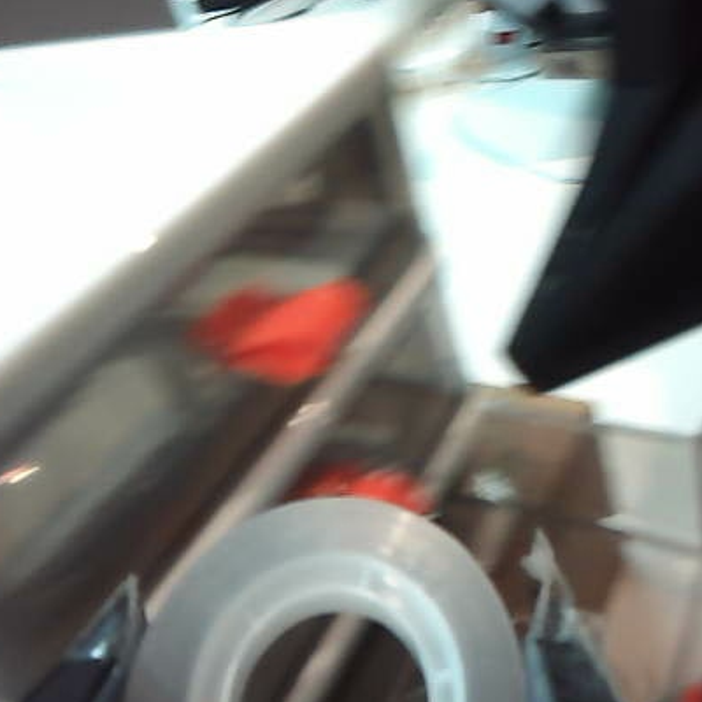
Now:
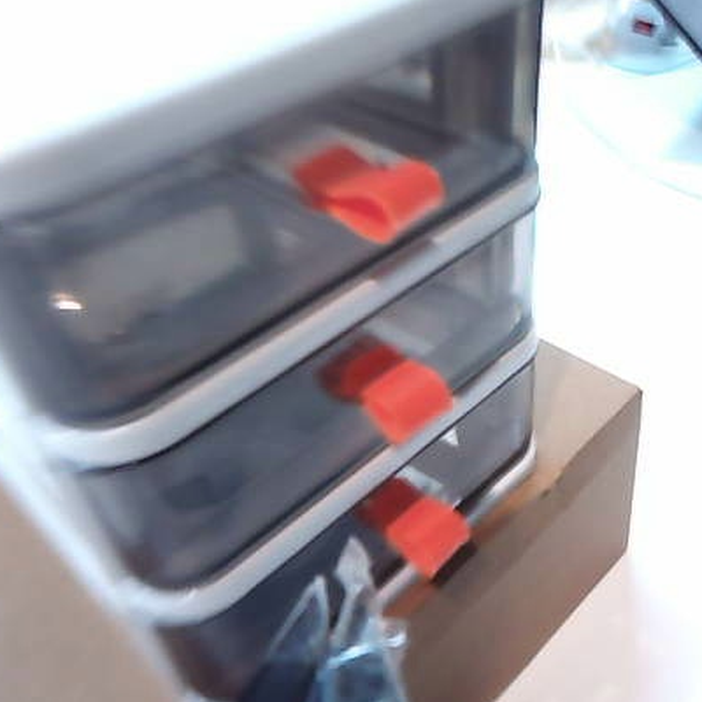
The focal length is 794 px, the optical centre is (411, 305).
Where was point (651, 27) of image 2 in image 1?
[510, 34]
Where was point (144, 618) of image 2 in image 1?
out of view
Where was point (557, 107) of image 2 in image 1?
[446, 133]
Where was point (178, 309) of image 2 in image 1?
[111, 514]
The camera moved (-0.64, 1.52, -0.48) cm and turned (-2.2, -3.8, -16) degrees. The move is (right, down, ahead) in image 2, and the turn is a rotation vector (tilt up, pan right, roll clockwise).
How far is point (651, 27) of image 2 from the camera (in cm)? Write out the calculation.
Same point in image 1: (510, 34)
Lens distortion: small
Corrected for the turn = (510, 34) rotated by (2.2, 3.8, 16) degrees = (643, 42)
Shift in y = 42 - 27 = 15 px
Pixels from centre = 42 - 305 = -263 px
Depth = (focal length * move down - pixels from centre * move ahead) / shift = (794 * 1.52 - (-263) * (-0.48)) / 15 = (1206.88 - 126.24) / 15 = 1080.64 / 15 = 72.0 cm
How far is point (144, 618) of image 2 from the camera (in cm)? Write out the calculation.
Same point in image 1: out of view, so can't triangulate
Depth by eye ≈ 17.8 cm
